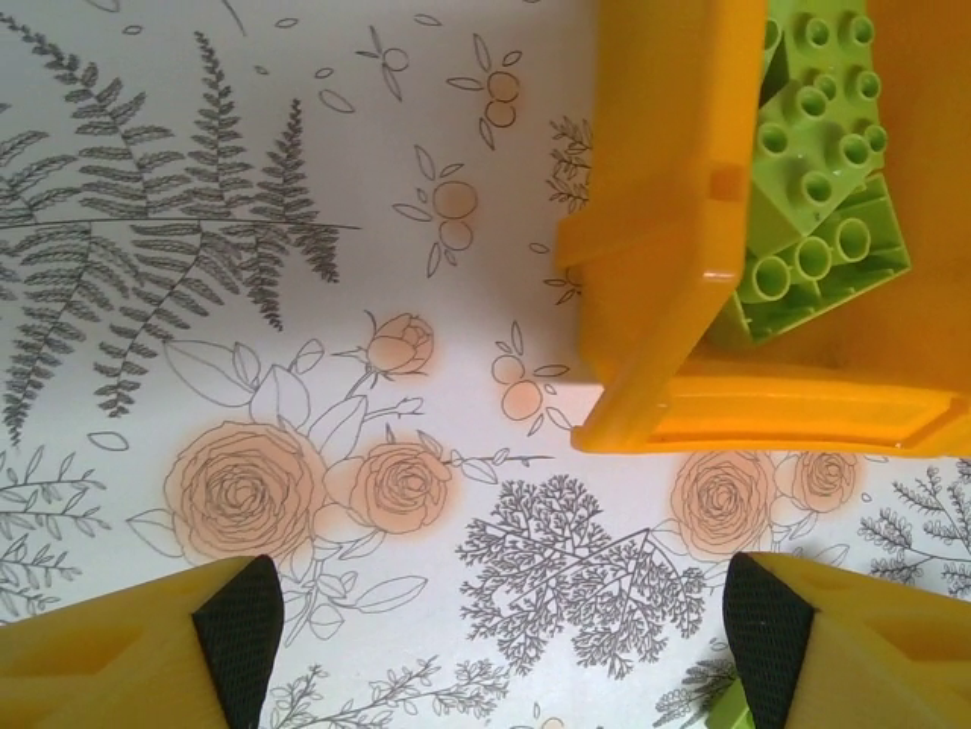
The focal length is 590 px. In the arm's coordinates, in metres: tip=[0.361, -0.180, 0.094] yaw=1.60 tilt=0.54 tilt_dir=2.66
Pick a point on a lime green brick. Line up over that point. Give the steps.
Lime green brick: pixel (854, 251)
Where the gripper would land: (422, 490)
Gap right in the image ≈ 0.128 m
Gap up in the image ≈ 0.068 m
Image right, in the arm's axes = (cos(yaw), sin(yaw)) = (cos(1.60), sin(1.60)) = (-0.029, 1.000)
Image up, in the arm's axes = (-sin(yaw), cos(yaw)) = (-1.000, -0.029)
Move = gap right × image right + gap up × image up = 0.128 × (-0.029, 1.000) + 0.068 × (-1.000, -0.029) = (-0.072, 0.126) m
Target = tip + move = (0.361, -0.180) + (-0.072, 0.126) = (0.289, -0.054) m
Length of the move = √((-0.072)² + 0.126²) = 0.145 m
Lined up to begin with (within 0.02 m)? 0.145 ≥ 0.02, so no
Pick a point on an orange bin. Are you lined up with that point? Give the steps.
Orange bin: pixel (769, 401)
Where the gripper would land: (422, 490)
Gap right in the image ≈ 0.081 m
Gap up in the image ≈ 0.025 m
Image right, in the arm's axes = (cos(yaw), sin(yaw)) = (cos(1.60), sin(1.60)) = (-0.029, 1.000)
Image up, in the arm's axes = (-sin(yaw), cos(yaw)) = (-1.000, -0.029)
Move = gap right × image right + gap up × image up = 0.081 × (-0.029, 1.000) + 0.025 × (-1.000, -0.029) = (-0.027, 0.080) m
Target = tip + move = (0.361, -0.180) + (-0.027, 0.080) = (0.334, -0.100) m
Length of the move = √((-0.027)² + 0.080²) = 0.084 m
Lined up (within 0.02 m)? 0.084 ≥ 0.02, so no
